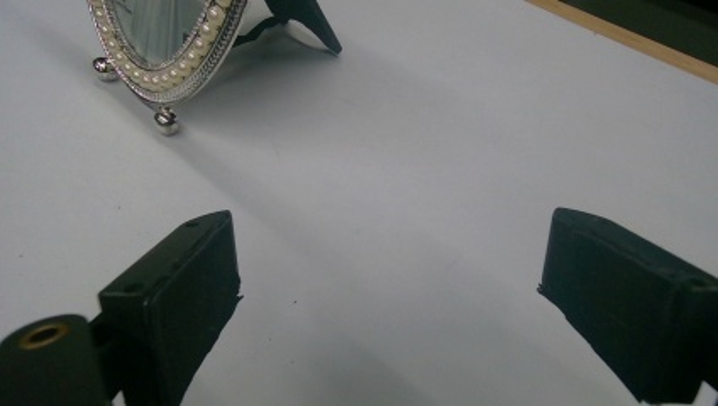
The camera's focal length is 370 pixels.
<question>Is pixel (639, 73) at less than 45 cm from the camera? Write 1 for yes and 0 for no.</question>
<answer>1</answer>
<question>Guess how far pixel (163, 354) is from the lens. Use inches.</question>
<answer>~2.4 in</answer>
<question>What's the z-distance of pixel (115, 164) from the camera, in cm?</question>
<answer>~17.0 cm</answer>
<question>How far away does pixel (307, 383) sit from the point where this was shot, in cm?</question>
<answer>~12.7 cm</answer>
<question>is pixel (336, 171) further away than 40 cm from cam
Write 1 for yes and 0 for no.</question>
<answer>0</answer>
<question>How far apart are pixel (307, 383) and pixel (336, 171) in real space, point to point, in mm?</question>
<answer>~100 mm</answer>
